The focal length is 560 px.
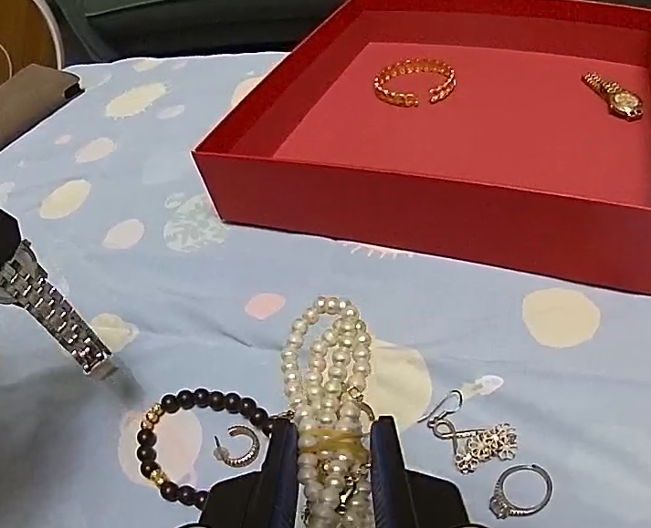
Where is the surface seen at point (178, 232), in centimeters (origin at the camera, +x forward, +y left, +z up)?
(32.7, 8.7, 1.9)

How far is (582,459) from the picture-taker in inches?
7.16

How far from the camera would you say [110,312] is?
0.290 m

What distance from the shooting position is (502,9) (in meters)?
0.380

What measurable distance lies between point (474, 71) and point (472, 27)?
4.6cm

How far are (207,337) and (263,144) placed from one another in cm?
13.7

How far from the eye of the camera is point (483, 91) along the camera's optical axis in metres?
0.366

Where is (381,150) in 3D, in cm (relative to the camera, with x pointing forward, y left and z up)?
(33.8, -3.4, 7.0)

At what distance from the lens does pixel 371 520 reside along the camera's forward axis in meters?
0.111

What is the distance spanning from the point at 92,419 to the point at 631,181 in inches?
11.99

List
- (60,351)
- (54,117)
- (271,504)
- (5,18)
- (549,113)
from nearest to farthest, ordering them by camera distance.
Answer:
(271,504) → (60,351) → (549,113) → (54,117) → (5,18)

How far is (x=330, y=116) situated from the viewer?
0.377 m

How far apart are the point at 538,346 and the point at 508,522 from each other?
0.077 m

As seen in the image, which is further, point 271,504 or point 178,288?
point 178,288

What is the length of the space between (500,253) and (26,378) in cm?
25.1

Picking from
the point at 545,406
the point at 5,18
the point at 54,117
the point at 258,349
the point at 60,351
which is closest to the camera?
the point at 545,406

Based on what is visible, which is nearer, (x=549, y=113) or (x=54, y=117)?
(x=549, y=113)

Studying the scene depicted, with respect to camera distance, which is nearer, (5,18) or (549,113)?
(549,113)

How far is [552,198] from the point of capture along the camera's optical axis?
0.210 metres

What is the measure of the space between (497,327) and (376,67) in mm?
260

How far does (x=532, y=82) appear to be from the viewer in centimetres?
36.5

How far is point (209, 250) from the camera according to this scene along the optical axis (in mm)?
308

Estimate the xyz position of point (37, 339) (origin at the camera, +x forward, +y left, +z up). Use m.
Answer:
(0.288, 0.163, -0.042)
